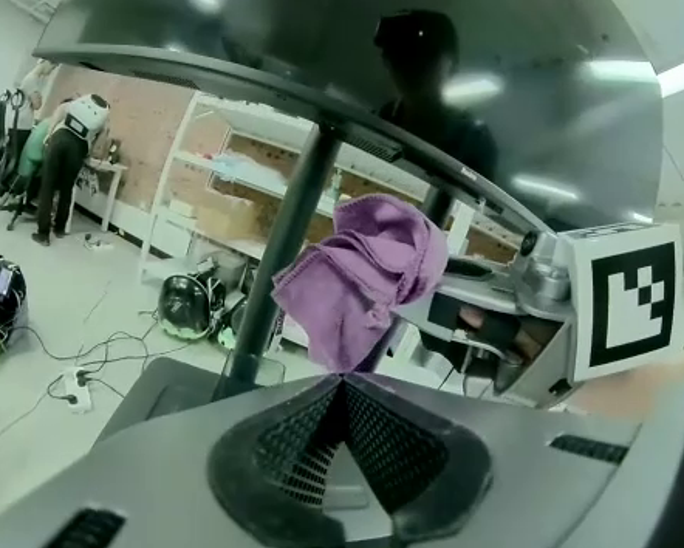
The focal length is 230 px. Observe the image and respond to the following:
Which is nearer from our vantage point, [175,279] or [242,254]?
[175,279]

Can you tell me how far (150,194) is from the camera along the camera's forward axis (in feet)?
6.562

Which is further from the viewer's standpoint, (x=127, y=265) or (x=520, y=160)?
(x=127, y=265)

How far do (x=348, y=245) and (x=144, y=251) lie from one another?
6.412 feet

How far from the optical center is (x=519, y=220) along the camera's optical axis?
258 millimetres

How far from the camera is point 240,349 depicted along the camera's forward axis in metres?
0.345

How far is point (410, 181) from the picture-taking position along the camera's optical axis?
1.576 metres

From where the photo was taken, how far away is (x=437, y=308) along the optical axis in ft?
0.415

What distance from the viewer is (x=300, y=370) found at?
1.449 meters

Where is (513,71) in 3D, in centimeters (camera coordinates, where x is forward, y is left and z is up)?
(19.1, -21.3, 24.5)

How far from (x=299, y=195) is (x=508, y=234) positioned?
7.072 ft

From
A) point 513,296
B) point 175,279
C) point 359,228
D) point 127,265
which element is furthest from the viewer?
point 127,265

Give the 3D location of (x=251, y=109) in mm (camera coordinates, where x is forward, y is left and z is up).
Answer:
(1252, 584, 1064)

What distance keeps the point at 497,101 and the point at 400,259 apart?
0.248m

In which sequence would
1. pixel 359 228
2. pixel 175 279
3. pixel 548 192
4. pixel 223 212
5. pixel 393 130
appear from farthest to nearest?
1. pixel 223 212
2. pixel 175 279
3. pixel 548 192
4. pixel 393 130
5. pixel 359 228

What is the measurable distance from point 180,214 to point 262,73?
5.427 feet

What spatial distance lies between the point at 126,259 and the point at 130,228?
62.6 cm

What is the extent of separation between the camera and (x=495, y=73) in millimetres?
189

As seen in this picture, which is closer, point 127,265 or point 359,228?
point 359,228

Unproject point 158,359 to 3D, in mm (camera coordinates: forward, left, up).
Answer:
(296, 281, -136)

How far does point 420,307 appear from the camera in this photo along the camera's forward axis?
0.131m

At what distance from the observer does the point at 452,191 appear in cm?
26.9

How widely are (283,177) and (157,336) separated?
1570 mm
